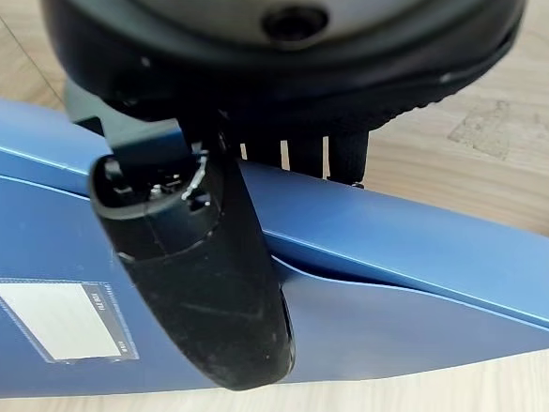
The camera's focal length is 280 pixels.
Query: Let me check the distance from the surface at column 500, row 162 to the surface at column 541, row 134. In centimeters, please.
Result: Going straight from the surface at column 500, row 162 to the surface at column 541, row 134 covers 2.8 cm.
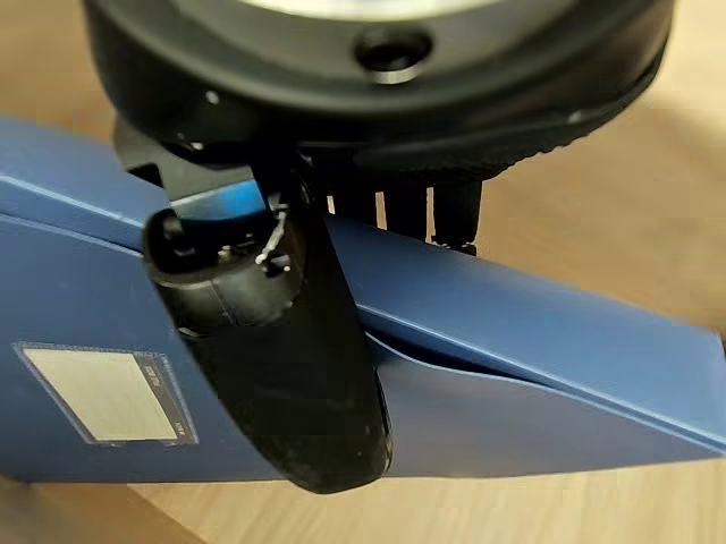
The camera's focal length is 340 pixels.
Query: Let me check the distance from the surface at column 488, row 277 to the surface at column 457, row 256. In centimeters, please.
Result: Going straight from the surface at column 488, row 277 to the surface at column 457, row 256 covers 1.2 cm.
